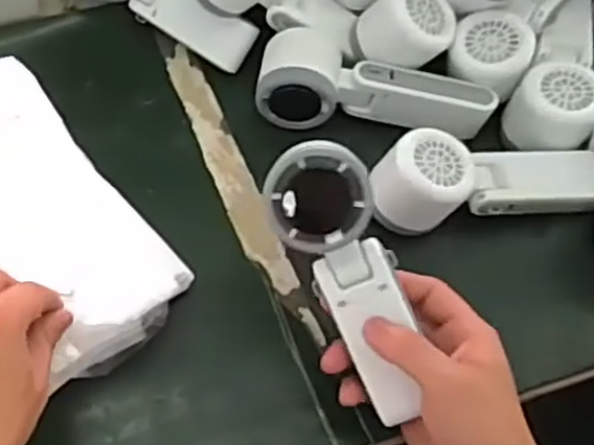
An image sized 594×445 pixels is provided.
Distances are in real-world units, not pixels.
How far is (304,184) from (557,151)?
245 mm

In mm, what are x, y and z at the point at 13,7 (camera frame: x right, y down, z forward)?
(-229, -174, 588)

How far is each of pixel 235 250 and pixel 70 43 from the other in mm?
222

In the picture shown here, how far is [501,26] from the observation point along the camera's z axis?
58.5cm

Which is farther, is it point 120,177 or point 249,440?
point 120,177

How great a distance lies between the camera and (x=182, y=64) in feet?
1.996

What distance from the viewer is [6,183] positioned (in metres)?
0.472

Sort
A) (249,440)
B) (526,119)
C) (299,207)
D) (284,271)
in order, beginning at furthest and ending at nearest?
1. (526,119)
2. (284,271)
3. (249,440)
4. (299,207)

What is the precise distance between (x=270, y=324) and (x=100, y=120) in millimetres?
201

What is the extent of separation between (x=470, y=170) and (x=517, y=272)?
0.089 meters

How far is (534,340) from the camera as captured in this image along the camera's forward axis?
21.64 inches

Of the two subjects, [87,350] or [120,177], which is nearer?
[87,350]

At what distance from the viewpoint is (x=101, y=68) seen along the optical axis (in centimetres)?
58.9

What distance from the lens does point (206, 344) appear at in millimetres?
497

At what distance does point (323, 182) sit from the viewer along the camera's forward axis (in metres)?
0.414

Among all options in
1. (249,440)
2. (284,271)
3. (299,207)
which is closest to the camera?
(299,207)

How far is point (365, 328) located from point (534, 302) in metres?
0.178

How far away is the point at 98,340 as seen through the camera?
0.444m

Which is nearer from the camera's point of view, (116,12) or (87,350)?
(87,350)

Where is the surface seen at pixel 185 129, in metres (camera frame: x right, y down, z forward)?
(-0.087, -0.072, 0.578)

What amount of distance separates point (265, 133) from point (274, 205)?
0.565 feet

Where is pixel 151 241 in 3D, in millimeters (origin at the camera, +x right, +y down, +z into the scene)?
(-97, 13, 489)

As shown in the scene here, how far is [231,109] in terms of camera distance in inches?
23.27
